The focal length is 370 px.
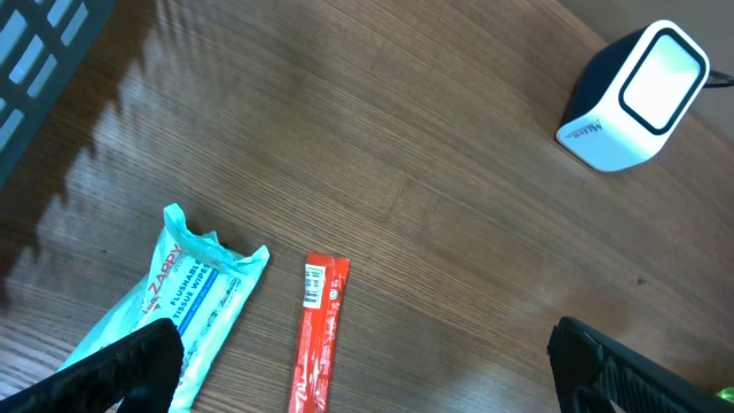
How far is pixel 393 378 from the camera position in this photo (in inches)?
12.39

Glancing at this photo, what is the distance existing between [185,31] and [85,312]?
0.216 metres

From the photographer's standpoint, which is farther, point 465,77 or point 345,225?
point 465,77

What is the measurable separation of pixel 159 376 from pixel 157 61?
0.266m

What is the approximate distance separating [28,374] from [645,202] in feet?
1.951

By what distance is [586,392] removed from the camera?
3.20 inches

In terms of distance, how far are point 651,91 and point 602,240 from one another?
15.9 cm

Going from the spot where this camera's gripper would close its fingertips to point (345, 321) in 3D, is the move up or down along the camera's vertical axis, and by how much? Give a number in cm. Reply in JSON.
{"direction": "down", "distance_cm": 6.0}

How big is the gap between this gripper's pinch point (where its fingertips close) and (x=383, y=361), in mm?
238

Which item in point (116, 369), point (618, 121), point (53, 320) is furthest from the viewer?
point (618, 121)

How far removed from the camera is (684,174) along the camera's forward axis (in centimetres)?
46.9

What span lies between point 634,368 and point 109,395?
98mm

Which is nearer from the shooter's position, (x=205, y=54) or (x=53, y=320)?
(x=53, y=320)

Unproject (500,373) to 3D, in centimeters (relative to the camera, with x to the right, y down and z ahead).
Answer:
(12.5, 15.7, 35.0)

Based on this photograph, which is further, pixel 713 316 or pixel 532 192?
pixel 713 316

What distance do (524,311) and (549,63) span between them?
0.271 meters

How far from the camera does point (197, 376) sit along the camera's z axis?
9.65 inches

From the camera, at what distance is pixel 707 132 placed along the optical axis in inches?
19.35

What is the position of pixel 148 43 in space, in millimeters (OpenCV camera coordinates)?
(-165, -123, 276)

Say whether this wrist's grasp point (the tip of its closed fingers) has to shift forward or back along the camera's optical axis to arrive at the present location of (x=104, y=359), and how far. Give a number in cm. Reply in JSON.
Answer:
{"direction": "back", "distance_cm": 2.4}

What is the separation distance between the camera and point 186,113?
0.281 m

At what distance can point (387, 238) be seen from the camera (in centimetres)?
32.5

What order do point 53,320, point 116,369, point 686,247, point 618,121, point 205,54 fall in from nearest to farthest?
point 116,369 → point 53,320 → point 205,54 → point 618,121 → point 686,247

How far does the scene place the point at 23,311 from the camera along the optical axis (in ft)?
0.775

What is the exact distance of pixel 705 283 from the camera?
18.24 inches

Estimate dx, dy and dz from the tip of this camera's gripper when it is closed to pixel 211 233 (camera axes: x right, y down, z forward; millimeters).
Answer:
(-109, -15, 166)

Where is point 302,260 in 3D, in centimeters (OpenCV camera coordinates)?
(-5.3, 4.3, 29.9)
